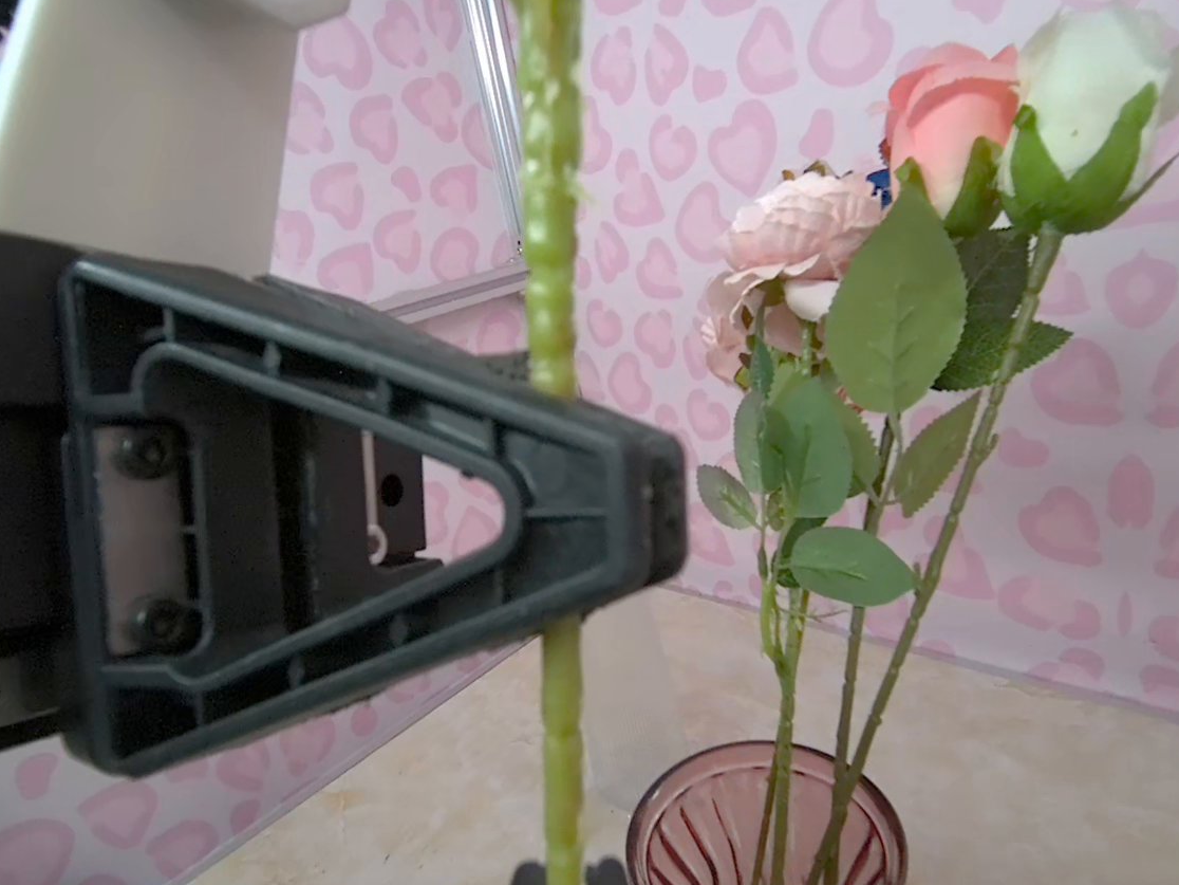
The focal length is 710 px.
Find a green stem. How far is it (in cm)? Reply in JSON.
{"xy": [1049, 238], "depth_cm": 22.5}
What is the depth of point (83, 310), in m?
0.090
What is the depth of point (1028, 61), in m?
0.228
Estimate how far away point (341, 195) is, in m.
0.745
